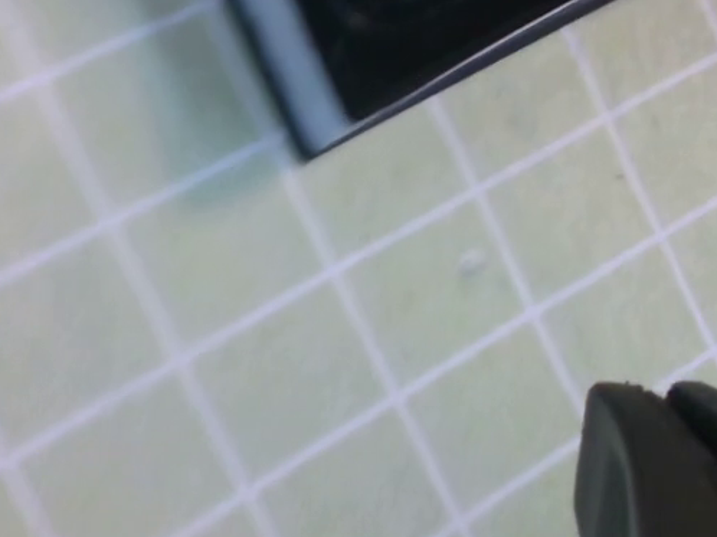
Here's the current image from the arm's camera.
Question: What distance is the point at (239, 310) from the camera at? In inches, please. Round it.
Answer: 9 in or so.

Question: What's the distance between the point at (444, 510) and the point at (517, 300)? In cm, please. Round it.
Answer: 6 cm or so.

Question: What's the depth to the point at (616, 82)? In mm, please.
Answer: Around 269 mm.

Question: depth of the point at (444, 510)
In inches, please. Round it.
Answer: Roughly 10 in.

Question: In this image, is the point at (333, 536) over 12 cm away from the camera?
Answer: yes

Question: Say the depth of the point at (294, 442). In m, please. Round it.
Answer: 0.23 m from the camera.

